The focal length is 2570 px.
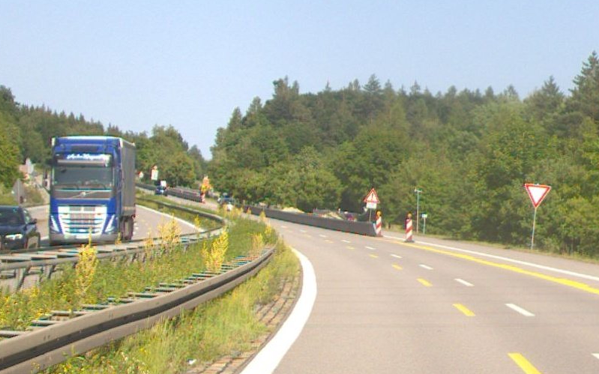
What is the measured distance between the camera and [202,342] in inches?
1081

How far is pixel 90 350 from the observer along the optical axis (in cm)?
1889

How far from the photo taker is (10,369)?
50.6 ft

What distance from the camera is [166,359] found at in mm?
22731
